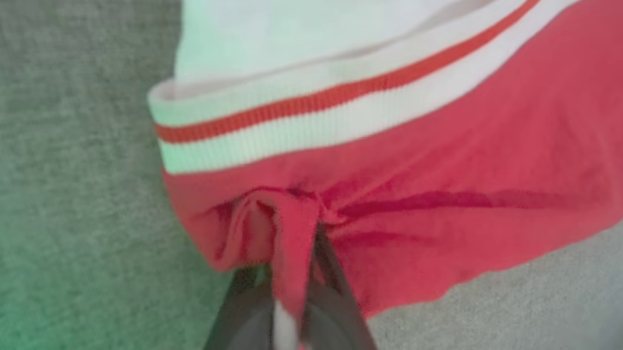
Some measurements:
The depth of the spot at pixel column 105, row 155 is 2.8 inches.
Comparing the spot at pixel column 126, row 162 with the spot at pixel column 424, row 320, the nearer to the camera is the spot at pixel column 126, row 162.
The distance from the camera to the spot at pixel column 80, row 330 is 2.8 inches.
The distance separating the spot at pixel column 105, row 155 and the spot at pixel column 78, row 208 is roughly 0.4 inches.
